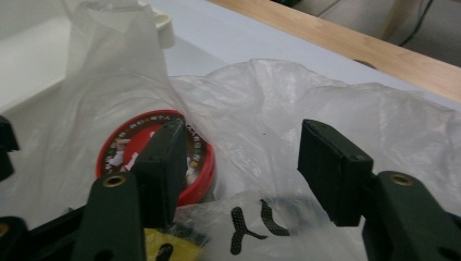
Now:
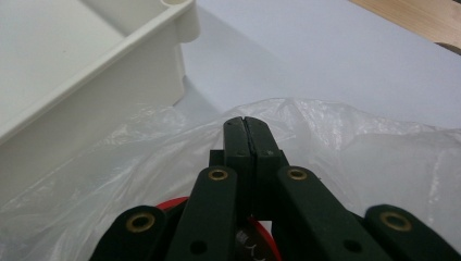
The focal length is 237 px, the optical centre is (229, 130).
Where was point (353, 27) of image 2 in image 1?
[291, 49]
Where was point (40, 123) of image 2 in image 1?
[73, 84]
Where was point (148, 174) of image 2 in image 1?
hidden
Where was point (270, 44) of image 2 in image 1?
[231, 60]
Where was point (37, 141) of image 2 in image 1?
[68, 97]
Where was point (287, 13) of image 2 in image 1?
[244, 42]
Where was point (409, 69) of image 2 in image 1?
[327, 72]
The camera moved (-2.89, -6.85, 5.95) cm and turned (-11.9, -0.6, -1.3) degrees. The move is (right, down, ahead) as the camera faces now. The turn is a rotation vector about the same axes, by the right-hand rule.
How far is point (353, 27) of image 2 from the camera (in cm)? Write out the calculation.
Match in image 1: (291, 49)
Lens distortion: small
Corrected for the turn = (291, 49) rotated by (11.9, 0.6, 1.3) degrees = (303, -10)
Parallax in x = 303 − 353 = -50 px
Pixels from centre = 303 − 229 = 74 px
Depth = (focal length × move right − pixels from centre × move ahead) ÷ parallax = (237 × (-2.89) − 74 × 5.95) ÷ (-50) = (-684.93 − 440.3) ÷ (-50) = -1125.23 ÷ (-50) = 22.5 cm
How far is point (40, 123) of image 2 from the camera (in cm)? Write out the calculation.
Match in image 1: (73, 84)
Lens distortion: small
Corrected for the turn = (73, 84) rotated by (11.9, 0.6, 1.3) degrees = (68, 27)
Parallax in y = 27 − 123 = -96 px
Pixels from centre = 27 − 130 = -103 px
Depth = (focal length × move down − pixels from centre × move ahead) ÷ parallax = (237 × (-6.85) − (-103) × 5.95) ÷ (-96) = (-1623.45 − (-612.85)) ÷ (-96) = -1010.6 ÷ (-96) = 10.5 cm
